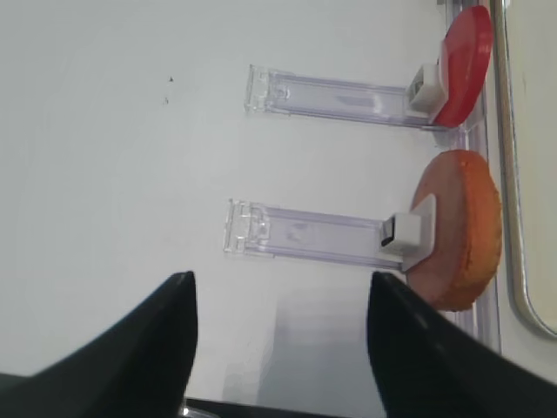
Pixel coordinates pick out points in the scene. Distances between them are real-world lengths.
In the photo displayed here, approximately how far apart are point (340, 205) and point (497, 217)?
0.120 m

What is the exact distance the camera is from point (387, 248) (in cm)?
28.0

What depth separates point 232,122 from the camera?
0.334 m

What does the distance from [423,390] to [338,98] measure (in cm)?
28.7

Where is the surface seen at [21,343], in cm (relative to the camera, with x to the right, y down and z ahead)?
(-16.4, 9.8, 27.3)

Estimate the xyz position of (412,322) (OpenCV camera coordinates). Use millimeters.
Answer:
(27, 27, 88)

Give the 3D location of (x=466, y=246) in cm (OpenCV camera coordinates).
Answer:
(9.1, 2.8, 21.0)

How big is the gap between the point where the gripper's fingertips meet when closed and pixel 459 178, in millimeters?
144

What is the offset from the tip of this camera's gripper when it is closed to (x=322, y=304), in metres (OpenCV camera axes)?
(0.028, 0.049, 0.167)

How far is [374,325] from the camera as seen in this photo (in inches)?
4.39

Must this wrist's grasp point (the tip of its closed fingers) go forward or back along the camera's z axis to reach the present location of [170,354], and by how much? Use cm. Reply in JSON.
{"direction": "back", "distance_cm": 2.6}

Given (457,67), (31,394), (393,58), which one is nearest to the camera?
(31,394)

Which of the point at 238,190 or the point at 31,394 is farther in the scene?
the point at 238,190

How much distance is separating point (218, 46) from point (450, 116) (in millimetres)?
192

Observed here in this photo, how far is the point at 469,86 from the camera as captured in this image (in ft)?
0.895

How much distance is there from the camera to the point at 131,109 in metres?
0.334

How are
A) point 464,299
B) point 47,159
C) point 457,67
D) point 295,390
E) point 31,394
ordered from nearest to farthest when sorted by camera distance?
1. point 31,394
2. point 464,299
3. point 295,390
4. point 457,67
5. point 47,159

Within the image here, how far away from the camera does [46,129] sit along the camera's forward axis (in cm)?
32.5

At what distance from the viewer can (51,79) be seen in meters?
0.340

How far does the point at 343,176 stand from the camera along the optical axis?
12.67 inches

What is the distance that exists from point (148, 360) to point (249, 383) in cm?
21.0

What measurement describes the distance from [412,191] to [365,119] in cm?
6.7

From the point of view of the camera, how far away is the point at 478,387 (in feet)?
0.215

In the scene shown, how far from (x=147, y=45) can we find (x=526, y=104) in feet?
1.025

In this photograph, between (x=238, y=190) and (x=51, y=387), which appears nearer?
(x=51, y=387)

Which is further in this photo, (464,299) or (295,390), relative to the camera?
(295,390)

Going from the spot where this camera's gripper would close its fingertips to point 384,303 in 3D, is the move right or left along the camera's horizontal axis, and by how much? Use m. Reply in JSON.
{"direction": "right", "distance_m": 0.024}
